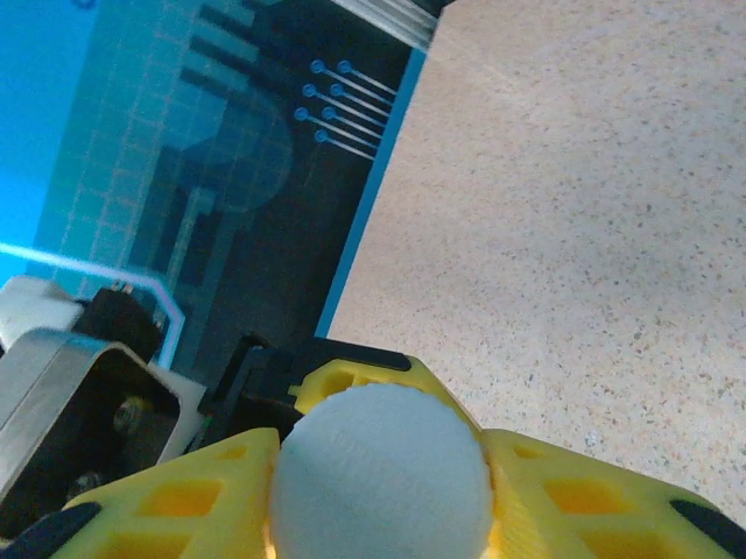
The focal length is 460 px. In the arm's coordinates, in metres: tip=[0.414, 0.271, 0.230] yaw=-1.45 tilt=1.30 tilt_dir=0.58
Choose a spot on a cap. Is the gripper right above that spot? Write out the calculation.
Cap: at (380, 466)
Spot straight below the gripper: (381, 453)
Gap right in the picture: about 0.009 m
Gap up in the picture: about -0.004 m
Picture right, in the arm's axes = (cos(yaw), sin(yaw)) = (cos(-1.45), sin(-1.45)) = (0.121, -0.993)
Picture up, in the arm's axes = (-sin(yaw), cos(yaw)) = (0.993, 0.121)
Move = gap right * picture right + gap up * picture up = 0.009 * (0.121, -0.993) + (-0.004) * (0.993, 0.121) = (-0.003, -0.009) m
Target = tip + move = (0.414, 0.271) + (-0.003, -0.009) = (0.411, 0.262) m
Distance to move = sqrt((-0.003)^2 + (-0.009)^2) = 0.009 m
Lined up (within 0.02 m)? 0.009 < 0.02, so yes
